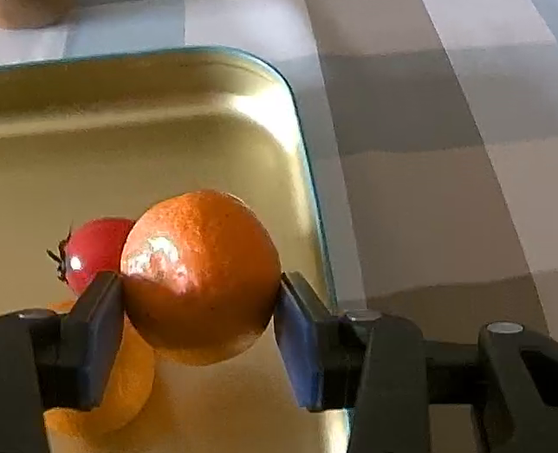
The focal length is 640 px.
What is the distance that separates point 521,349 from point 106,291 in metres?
0.074

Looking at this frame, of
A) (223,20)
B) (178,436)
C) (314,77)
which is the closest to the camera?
(178,436)

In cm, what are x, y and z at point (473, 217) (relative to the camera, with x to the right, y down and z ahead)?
(7.5, -0.2, 24.3)

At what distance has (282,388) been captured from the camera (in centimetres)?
20.2

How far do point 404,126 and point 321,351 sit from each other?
0.625ft

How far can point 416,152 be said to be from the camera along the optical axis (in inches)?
10.38

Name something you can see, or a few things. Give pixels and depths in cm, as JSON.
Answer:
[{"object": "orange", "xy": [197, 276], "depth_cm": 12.2}]

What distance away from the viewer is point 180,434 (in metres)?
0.193

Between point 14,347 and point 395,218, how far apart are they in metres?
0.183

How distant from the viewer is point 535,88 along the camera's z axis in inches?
11.14

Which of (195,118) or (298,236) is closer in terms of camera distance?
(298,236)

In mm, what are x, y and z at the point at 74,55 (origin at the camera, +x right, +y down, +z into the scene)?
(-104, -86, 309)

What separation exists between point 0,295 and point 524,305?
0.623ft

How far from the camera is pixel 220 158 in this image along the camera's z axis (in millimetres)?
259

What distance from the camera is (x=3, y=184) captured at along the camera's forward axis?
0.834ft

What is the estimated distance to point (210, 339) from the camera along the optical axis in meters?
0.125

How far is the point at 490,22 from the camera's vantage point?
31.3cm
